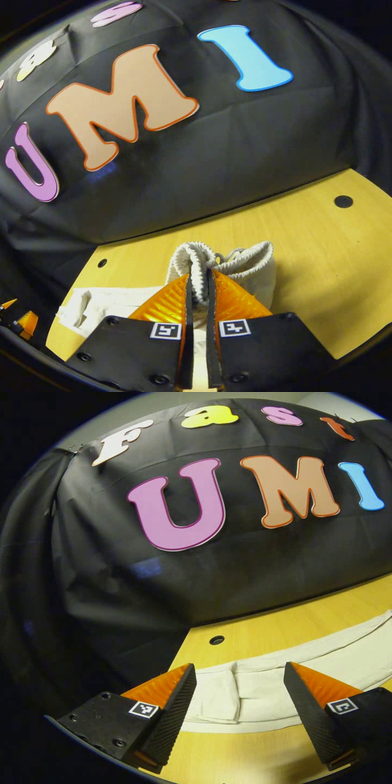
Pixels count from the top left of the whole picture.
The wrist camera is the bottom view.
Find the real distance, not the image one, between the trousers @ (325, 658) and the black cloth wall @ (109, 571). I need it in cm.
Estimated: 70.4 cm.
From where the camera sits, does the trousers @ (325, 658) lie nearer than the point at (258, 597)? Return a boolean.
true
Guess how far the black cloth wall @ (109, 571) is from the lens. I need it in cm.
Roughly 57.7 cm.
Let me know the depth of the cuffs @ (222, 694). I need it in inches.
Looks like 11.3 in.
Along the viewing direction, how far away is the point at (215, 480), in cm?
Somewhere near 44.2 cm.
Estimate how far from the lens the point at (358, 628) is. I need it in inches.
It's roughly 11.0 in from the lens.
